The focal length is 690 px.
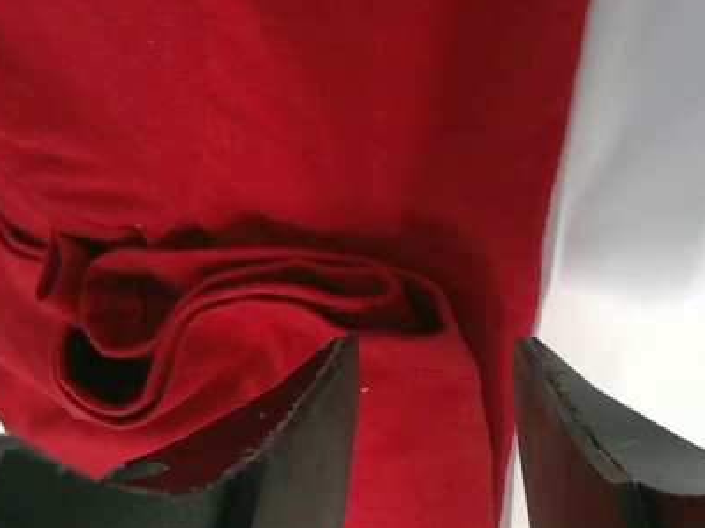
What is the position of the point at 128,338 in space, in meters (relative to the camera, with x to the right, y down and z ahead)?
(-0.061, 0.020, 0.199)

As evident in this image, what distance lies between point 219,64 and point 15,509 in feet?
0.427

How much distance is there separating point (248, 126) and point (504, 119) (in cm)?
5.9

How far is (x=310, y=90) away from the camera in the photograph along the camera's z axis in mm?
150

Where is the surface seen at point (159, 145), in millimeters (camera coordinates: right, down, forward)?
(-47, -30, 176)

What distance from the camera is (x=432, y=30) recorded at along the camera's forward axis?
0.134 m

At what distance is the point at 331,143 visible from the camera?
6.21 inches

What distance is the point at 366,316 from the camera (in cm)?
17.3

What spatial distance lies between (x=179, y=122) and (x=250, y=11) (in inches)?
1.55

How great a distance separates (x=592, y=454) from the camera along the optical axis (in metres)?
0.085

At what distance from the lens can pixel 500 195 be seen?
0.501ft

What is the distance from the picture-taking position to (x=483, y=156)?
0.148 meters

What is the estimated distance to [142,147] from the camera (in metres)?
0.178

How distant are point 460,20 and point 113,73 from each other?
0.086 meters

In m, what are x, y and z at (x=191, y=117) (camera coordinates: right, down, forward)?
(-0.038, -0.035, 0.168)

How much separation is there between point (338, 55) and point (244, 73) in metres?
0.023

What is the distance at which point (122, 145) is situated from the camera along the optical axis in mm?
180

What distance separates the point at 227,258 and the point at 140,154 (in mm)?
33
